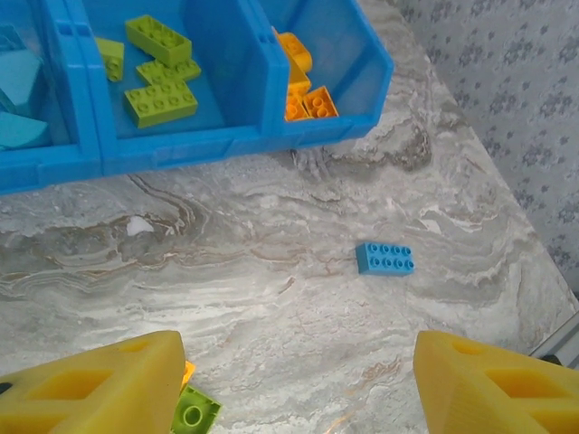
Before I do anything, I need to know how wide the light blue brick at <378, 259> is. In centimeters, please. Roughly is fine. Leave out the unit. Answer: 3
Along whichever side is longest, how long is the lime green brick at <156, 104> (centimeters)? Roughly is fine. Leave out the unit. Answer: 7
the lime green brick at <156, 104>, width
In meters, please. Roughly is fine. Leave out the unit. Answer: 0.04
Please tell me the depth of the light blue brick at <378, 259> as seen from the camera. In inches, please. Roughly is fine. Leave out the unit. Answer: 15
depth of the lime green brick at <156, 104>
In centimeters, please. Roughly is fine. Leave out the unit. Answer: 34
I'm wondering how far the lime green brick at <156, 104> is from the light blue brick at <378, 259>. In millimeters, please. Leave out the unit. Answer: 277
